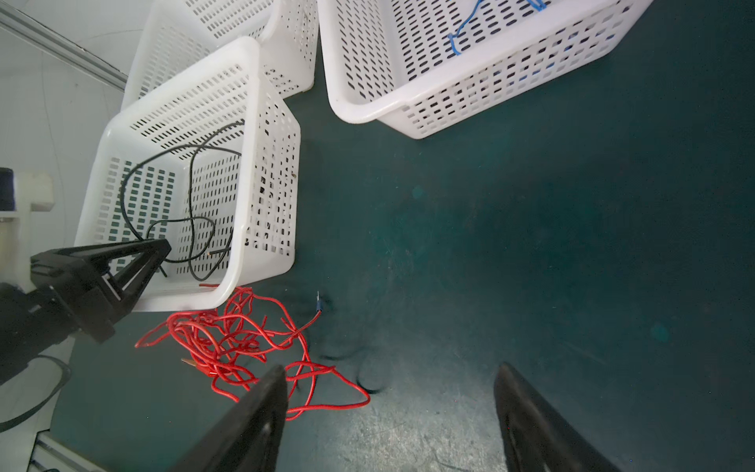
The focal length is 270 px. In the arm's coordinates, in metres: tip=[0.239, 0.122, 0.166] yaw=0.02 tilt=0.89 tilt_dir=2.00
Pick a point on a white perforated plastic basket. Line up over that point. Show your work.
White perforated plastic basket: at (221, 92)
Spot straight below the gripper: (468, 345)
Error right in the image: about -0.255 m
Error up in the image: about 0.275 m
Image right, in the arm's axes = (cos(yaw), sin(yaw)) = (cos(0.02), sin(0.02)) = (1.000, 0.020)
Image up, in the arm's axes = (-sin(yaw), cos(yaw)) = (-0.020, 1.000)
Move = error right * image right + error up * image up = -0.255 * (1.000, 0.020) + 0.275 * (-0.020, 1.000) = (-0.261, 0.270) m
New position = tip + move = (0.239, 0.122) + (-0.261, 0.270) = (-0.022, 0.392) m
Length of the move = sqrt((-0.261)^2 + 0.270^2) = 0.376 m
Lined up before the move (within 0.02 m)? 0.376 >= 0.02, so no
